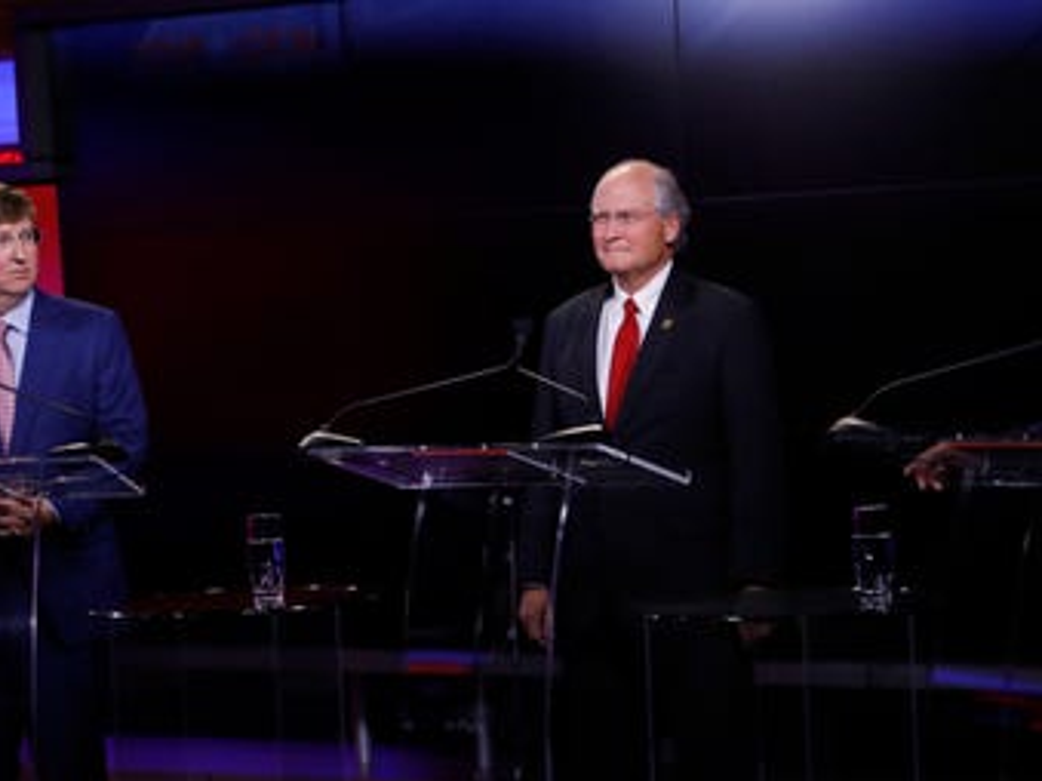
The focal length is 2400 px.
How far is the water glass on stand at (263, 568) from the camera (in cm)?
465.6
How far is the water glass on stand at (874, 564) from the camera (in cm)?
422.9
